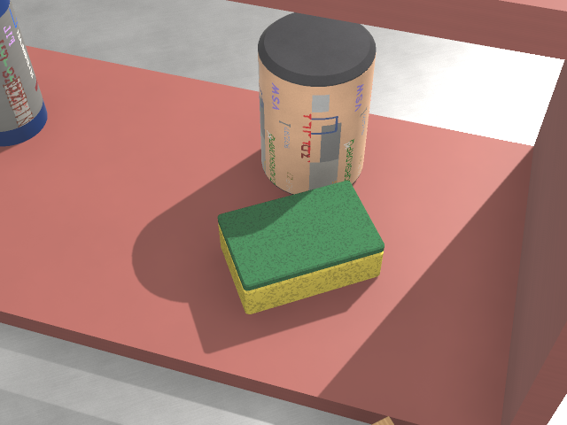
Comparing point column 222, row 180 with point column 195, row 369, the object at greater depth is point column 222, row 180.
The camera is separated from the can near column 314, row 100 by 455 mm.
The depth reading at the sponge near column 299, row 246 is 461 mm.
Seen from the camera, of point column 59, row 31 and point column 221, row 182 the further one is point column 59, row 31.
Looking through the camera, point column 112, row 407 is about 446 mm away.
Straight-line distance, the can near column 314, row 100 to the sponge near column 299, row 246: 89 mm.
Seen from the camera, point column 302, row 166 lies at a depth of 502 mm.
